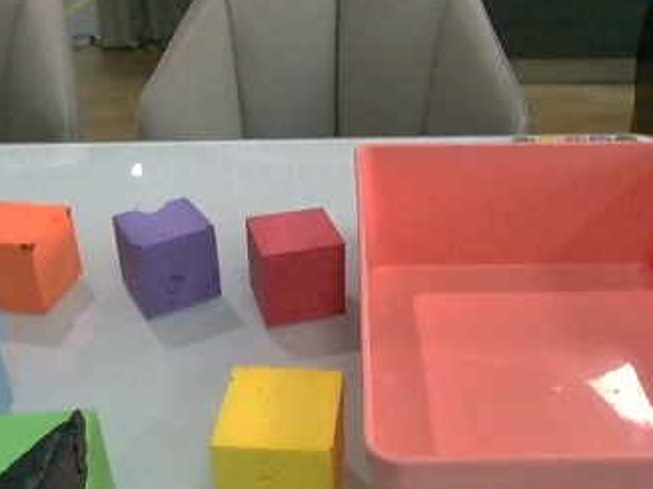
The depth offset of pixel (296,18) relative to pixel (230,274) is 41.4 cm.
From where the picture was taken, pixel (292,420) is about 39.3 cm away.
The estimated depth of pixel (382,452) from the camera is 31.5 cm.
From the lens, pixel (336,378) is about 41.9 cm away.
The camera sees pixel (610,426) at a depth of 47.7 cm.
The range from the camera to pixel (286,352) is 54.9 cm.
